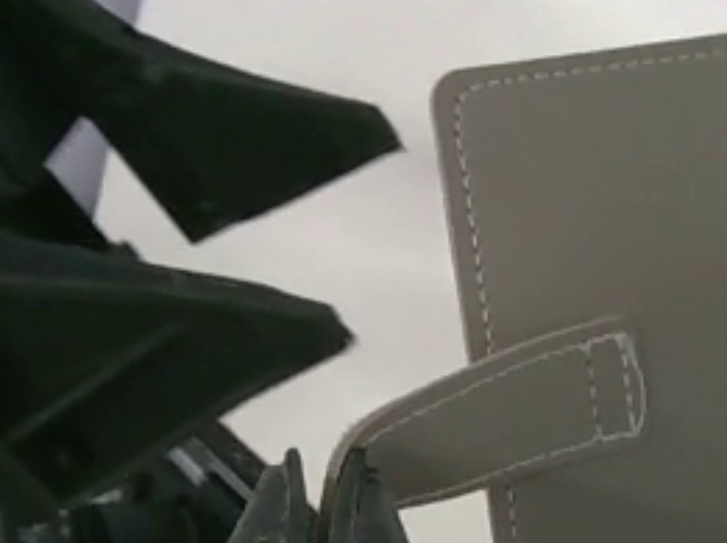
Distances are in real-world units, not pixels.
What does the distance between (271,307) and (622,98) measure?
9.3 centimetres

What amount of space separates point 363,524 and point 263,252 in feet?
1.656

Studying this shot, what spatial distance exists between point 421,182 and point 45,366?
0.982 ft

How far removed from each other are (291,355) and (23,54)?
12.7 centimetres

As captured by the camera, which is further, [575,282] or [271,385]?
[271,385]

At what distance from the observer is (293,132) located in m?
0.318

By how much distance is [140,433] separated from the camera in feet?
0.799

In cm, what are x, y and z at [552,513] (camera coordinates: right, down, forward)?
(3.0, 3.9, 17.4)

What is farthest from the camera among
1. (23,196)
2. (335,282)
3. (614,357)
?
(335,282)

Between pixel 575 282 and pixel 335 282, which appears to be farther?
pixel 335 282

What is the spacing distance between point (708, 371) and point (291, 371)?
0.098 meters

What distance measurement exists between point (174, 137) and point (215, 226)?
0.111ft

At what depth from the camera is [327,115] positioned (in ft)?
1.031

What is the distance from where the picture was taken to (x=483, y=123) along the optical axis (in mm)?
171

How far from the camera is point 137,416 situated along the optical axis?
0.793ft

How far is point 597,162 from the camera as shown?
0.172 m

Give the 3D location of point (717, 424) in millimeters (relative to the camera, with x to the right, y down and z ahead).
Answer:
(57, 25, 175)

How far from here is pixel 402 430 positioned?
0.151 meters

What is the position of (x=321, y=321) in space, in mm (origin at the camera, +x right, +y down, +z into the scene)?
(-9, 11, 238)

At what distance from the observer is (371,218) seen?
0.537 metres

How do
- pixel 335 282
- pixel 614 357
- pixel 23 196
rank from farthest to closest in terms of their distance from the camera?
pixel 335 282
pixel 23 196
pixel 614 357

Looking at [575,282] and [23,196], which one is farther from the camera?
[23,196]

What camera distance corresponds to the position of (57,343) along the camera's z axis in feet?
0.755
